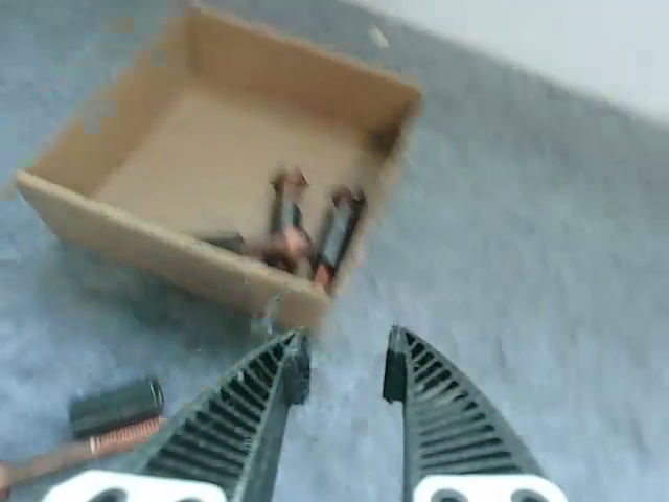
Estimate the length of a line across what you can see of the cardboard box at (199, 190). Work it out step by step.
Physical span: about 15.0 cm
Edges: (164, 278), (266, 29)
Span in the image = sqrt((266 - 164)^2 + (278 - 29)^2) = 269 px
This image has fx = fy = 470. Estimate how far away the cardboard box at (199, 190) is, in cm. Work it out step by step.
Depth = focal length * physical span / span in the image = 470 * 15.0 / 269 = 26.2 cm
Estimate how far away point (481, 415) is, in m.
0.093
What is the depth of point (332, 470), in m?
0.208
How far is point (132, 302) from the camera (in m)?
0.235
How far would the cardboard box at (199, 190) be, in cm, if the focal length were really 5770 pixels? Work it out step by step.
Depth = focal length * physical span / span in the image = 5770 * 15.0 / 269 = 321.7 cm
